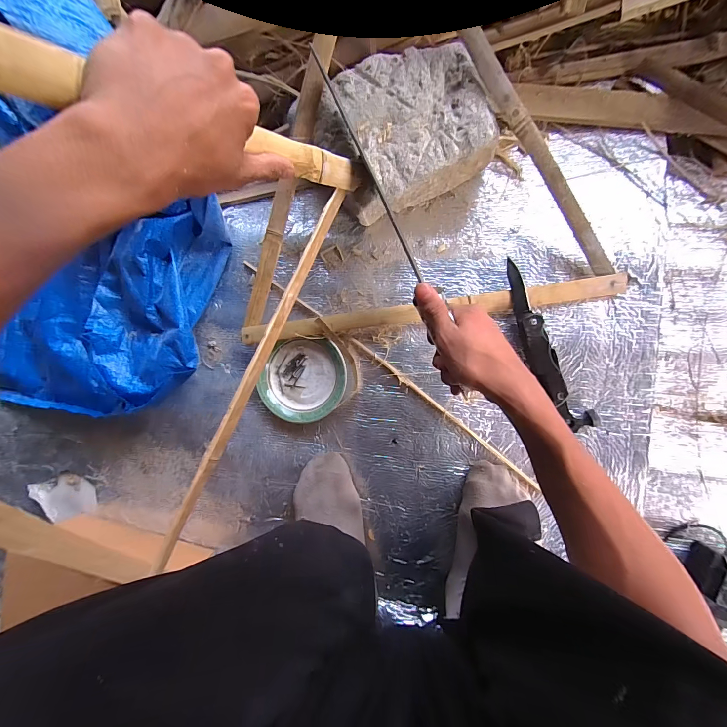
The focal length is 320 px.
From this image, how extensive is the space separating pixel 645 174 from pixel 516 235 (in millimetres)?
167

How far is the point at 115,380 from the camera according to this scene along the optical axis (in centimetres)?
41.9

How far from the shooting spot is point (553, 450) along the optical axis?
0.901 ft

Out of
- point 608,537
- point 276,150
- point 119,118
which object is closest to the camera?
point 119,118

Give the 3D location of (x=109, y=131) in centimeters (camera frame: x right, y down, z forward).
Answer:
(-13.6, -12.4, 17.3)

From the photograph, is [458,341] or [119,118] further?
[458,341]

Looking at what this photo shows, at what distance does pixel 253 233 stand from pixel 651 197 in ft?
1.713

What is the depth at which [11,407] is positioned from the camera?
539 millimetres

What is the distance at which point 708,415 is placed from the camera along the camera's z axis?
15.47 inches

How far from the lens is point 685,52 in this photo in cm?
39.3

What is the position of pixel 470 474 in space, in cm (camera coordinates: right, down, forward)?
(14.0, 14.5, 42.4)

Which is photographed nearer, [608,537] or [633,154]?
[608,537]

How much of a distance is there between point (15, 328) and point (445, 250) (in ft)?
2.209

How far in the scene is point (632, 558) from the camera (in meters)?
0.252

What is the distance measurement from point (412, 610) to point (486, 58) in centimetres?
68.4

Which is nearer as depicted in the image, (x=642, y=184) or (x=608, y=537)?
(x=608, y=537)

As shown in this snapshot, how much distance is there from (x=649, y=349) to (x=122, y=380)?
0.663 meters

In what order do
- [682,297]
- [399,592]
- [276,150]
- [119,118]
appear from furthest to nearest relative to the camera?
[399,592], [682,297], [276,150], [119,118]

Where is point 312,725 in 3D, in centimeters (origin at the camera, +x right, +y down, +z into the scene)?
(-3.4, 23.8, 21.3)

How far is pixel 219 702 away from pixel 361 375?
1.117ft

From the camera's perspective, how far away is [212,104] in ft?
0.674

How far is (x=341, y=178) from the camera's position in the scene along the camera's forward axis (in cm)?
35.2

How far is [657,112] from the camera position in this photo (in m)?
0.395
